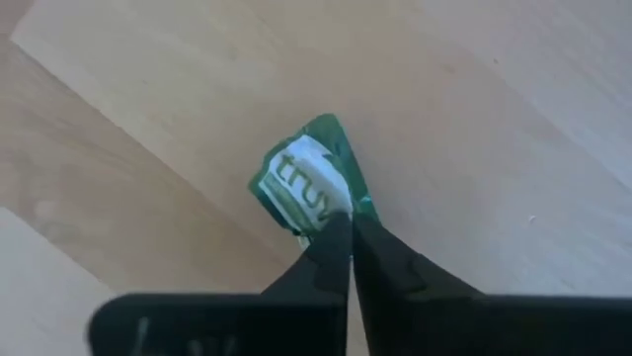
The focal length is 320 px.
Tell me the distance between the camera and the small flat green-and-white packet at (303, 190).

About 9.6 cm

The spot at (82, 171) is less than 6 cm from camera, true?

No

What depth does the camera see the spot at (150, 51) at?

About 10.0 cm

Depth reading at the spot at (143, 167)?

About 10.3 cm

